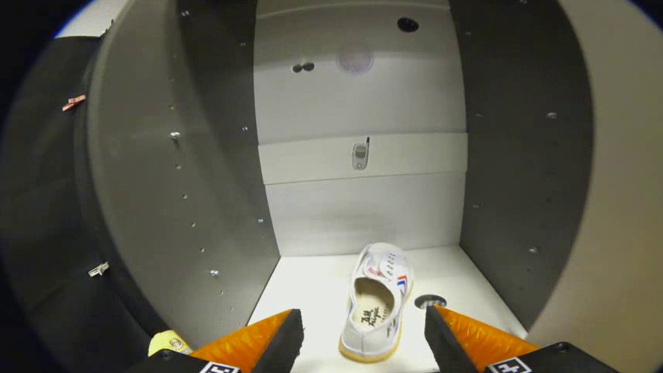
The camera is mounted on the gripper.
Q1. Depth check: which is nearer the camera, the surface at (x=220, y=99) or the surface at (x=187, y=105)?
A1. The surface at (x=187, y=105).

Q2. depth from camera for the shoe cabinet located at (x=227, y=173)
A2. 31 centimetres.

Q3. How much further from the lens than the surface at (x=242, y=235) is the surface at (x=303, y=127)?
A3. 7 centimetres.

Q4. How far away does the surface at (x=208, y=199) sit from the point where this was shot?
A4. 26 centimetres.

